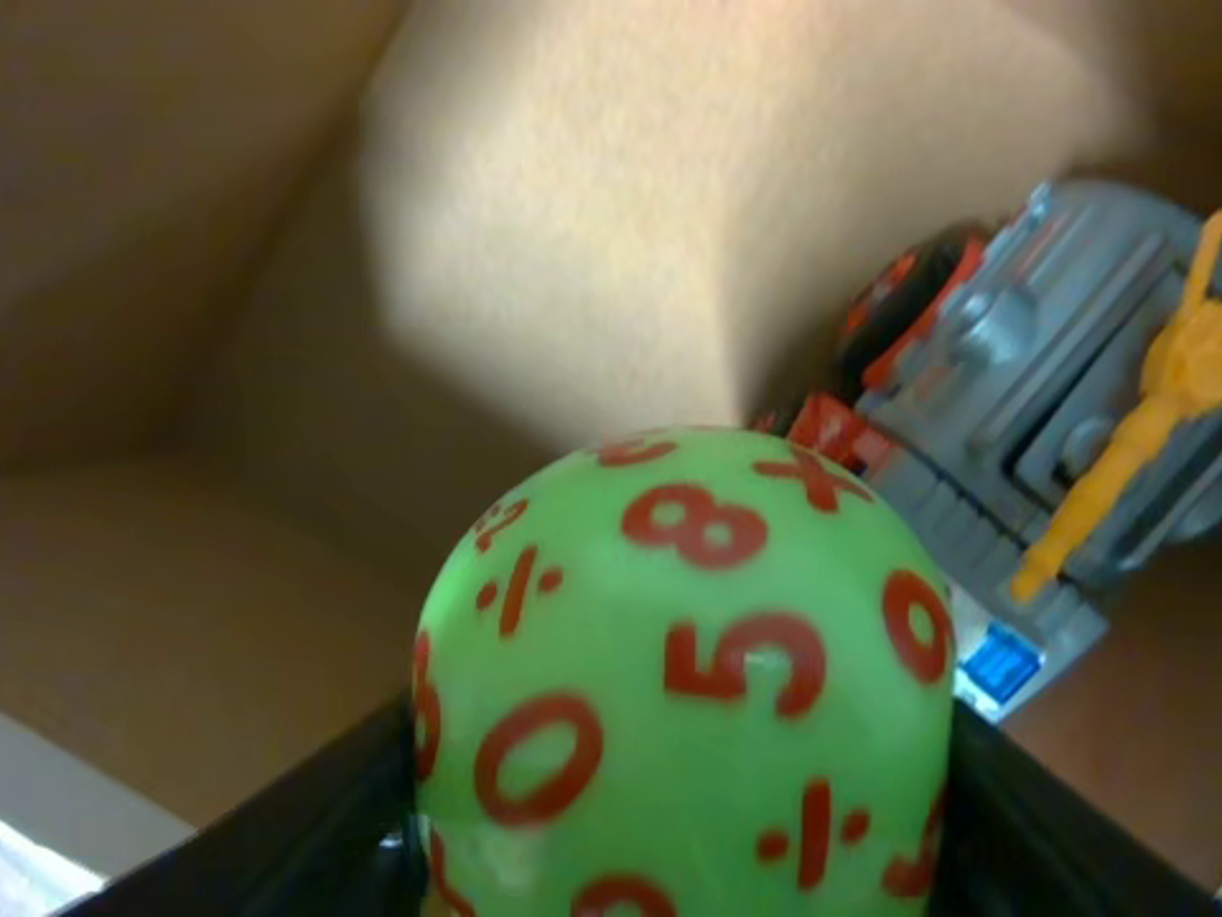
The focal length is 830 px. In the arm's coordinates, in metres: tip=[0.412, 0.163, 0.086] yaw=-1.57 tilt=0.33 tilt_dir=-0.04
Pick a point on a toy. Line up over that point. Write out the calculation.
Toy: pixel (688, 640)
Going straight down, the gripper lands at: (675, 758)
Offset right in the image ≈ 0.001 m
Offset up in the image ≈ 0.022 m
Image right, in the arm's axes = (cos(yaw), sin(yaw)) = (cos(-1.57), sin(-1.57)) = (0.001, -1.000)
Image up, in the arm's axes = (-sin(yaw), cos(yaw)) = (1.000, 0.001)
Move = offset right × image right + offset up × image up = 0.001 × (0.001, -1.000) + 0.022 × (1.000, 0.001) = (0.022, -0.001) m
Goal = tip + move = (0.412, 0.163) + (0.022, -0.001) = (0.434, 0.162) m
Length of the move = √(0.022² + (-0.001)²) = 0.022 m
Lined up to begin with (within 0.02 m)? 0.022 ≥ 0.02, so no
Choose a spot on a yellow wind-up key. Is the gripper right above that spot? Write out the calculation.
Yellow wind-up key: pixel (1207, 357)
Going straight down, the gripper lands at: (675, 758)
Offset right in the image ≈ 0.069 m
Offset up in the image ≈ 0.046 m
Image right, in the arm's axes = (cos(yaw), sin(yaw)) = (cos(-1.57), sin(-1.57)) = (0.001, -1.000)
Image up, in the arm's axes = (-sin(yaw), cos(yaw)) = (1.000, 0.001)
Move = offset right × image right + offset up × image up = 0.069 × (0.001, -1.000) + 0.046 × (1.000, 0.001) = (0.046, -0.069) m
Goal = tip + move = (0.412, 0.163) + (0.046, -0.069) = (0.458, 0.094) m
Length of the move = √(0.046² + (-0.069)²) = 0.083 m
Lined up (within 0.02 m)? 0.083 ≥ 0.02, so no
